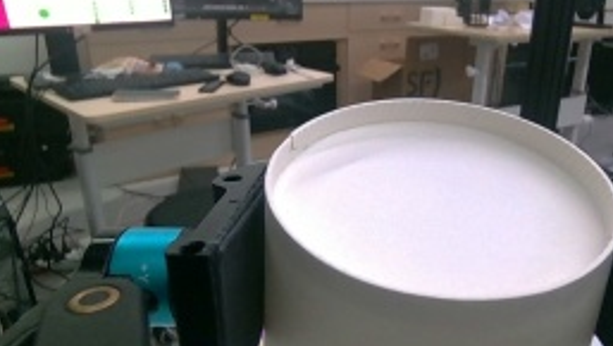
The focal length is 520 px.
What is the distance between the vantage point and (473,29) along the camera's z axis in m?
2.248

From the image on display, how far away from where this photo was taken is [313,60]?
2851mm

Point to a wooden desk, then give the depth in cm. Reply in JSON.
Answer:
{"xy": [187, 94], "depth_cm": 148.5}

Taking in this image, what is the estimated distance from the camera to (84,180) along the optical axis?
1734 mm

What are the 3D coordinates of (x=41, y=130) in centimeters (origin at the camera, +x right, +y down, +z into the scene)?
(-119.4, -19.2, 254.3)

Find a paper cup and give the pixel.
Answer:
(442, 292)

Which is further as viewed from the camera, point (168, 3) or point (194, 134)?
point (194, 134)

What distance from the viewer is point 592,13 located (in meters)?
3.297

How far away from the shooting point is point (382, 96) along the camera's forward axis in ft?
9.083

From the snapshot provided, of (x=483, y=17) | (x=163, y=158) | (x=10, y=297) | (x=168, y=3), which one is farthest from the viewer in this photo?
(x=483, y=17)

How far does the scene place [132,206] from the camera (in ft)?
7.713

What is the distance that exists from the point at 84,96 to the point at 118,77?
0.185 meters

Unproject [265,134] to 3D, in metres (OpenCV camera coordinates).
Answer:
(-0.207, -0.203, 2.858)

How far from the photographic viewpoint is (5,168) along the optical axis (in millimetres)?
2544

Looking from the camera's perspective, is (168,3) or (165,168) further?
(165,168)

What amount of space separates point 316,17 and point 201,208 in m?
1.779

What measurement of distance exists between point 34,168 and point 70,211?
1.286ft

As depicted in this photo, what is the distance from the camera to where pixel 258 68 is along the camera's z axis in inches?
71.55

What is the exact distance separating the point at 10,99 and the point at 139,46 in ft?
2.010
